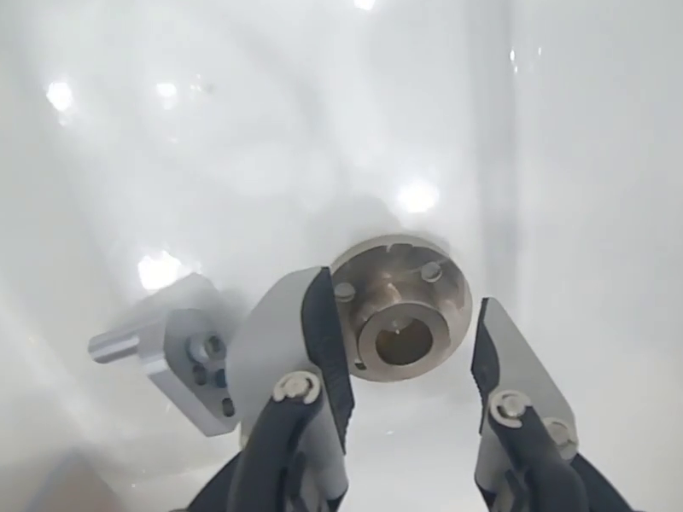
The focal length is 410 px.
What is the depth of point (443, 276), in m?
0.133
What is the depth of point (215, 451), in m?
0.166
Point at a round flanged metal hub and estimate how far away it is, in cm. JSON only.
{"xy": [404, 296], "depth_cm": 12.8}
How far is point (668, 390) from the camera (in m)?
0.213
